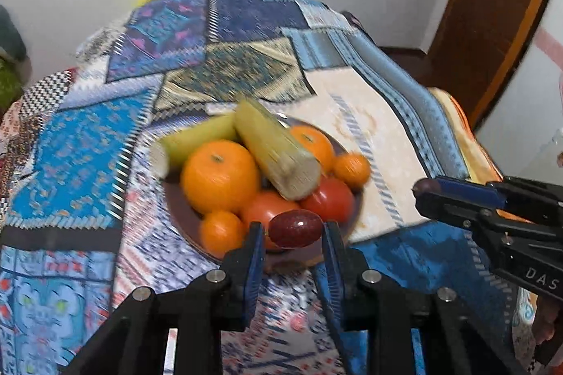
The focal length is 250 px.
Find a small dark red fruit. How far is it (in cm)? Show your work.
Location: (296, 223)
Opposite edges: (293, 210), (297, 247)
Apparent span = sqrt((297 - 293)^2 + (247 - 210)^2) = 37 px
True span: about 1.9 cm
Distance from the camera = focal length * true span / apparent span = 250 * 1.9 / 37 = 12.8 cm
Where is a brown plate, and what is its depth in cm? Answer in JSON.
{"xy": [346, 219], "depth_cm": 20.4}
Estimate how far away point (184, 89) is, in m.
0.351
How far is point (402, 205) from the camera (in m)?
0.251
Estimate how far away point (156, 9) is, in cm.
41.9
